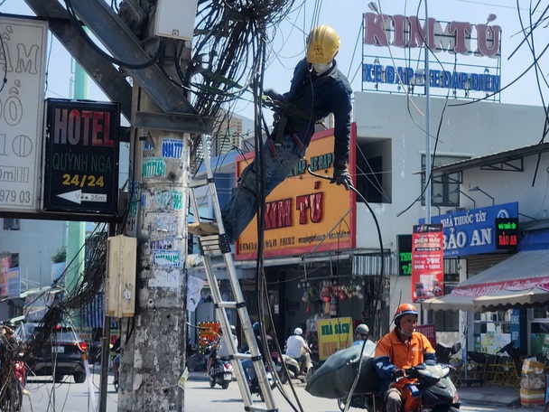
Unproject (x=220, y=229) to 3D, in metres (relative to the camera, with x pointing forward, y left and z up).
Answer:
(7.18, 0.42, -0.18)

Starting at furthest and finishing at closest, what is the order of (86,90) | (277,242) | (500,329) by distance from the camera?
1. (277,242)
2. (500,329)
3. (86,90)

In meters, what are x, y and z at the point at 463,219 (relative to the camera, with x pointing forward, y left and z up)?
(25.91, -5.29, -0.37)

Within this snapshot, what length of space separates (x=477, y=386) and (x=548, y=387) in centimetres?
739

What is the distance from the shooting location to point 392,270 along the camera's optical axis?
3040 cm

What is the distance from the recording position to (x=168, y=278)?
7055 millimetres

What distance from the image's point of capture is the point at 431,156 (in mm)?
31131

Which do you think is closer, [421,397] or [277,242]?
[421,397]

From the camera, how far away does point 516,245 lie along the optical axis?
80.3ft

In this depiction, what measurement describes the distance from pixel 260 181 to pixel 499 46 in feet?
97.1

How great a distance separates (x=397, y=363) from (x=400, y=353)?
3.6 inches

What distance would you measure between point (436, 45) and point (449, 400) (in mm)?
26456

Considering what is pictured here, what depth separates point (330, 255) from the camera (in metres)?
29.3

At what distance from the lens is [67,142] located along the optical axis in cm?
775

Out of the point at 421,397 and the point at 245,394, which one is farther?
the point at 421,397

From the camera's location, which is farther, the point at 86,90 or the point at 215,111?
the point at 86,90

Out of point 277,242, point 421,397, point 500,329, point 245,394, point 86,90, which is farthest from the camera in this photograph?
point 277,242

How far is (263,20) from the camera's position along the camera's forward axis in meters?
7.86

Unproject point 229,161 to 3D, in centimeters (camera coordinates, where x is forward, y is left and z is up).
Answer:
(3826, 184, 184)

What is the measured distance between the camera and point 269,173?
299 inches

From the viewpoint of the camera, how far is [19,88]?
7.75 meters

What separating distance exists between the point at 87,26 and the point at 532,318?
2039cm

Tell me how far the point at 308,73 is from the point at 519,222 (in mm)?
18702
